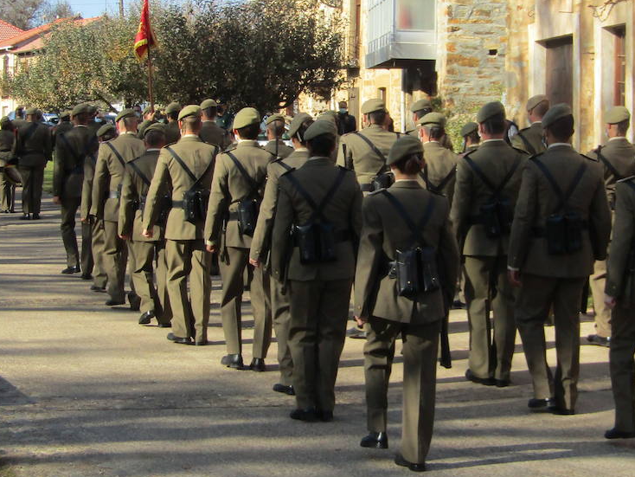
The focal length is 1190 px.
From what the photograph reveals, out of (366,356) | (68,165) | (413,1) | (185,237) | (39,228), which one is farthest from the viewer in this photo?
(413,1)

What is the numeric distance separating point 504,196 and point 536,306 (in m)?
1.17

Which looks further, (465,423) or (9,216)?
(9,216)

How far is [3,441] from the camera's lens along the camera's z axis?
6.60m

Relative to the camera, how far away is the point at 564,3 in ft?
61.2

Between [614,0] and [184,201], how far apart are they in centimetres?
961

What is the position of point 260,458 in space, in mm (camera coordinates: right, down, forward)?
(-298, 1157, 6412)

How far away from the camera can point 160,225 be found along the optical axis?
9.95m

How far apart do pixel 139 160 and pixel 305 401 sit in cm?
404

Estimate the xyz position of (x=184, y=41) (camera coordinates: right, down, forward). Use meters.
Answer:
(-3.29, -4.86, 29.43)

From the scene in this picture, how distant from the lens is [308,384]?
7268 mm

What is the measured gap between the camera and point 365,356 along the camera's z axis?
6.52 meters

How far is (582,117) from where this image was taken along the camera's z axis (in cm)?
1834

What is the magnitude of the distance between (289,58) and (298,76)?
621mm

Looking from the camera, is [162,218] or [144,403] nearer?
[144,403]

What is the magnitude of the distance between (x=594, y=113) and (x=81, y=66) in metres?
23.5

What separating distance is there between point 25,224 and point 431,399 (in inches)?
579

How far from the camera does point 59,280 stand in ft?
44.2

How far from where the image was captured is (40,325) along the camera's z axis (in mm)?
10494

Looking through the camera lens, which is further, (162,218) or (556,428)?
(162,218)

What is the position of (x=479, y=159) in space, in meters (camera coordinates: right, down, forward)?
(1.16, -0.56, 8.49)

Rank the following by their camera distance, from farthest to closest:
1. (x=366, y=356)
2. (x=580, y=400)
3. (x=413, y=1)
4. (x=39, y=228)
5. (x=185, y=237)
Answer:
(x=413, y=1)
(x=39, y=228)
(x=185, y=237)
(x=580, y=400)
(x=366, y=356)

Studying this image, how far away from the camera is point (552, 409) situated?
300 inches
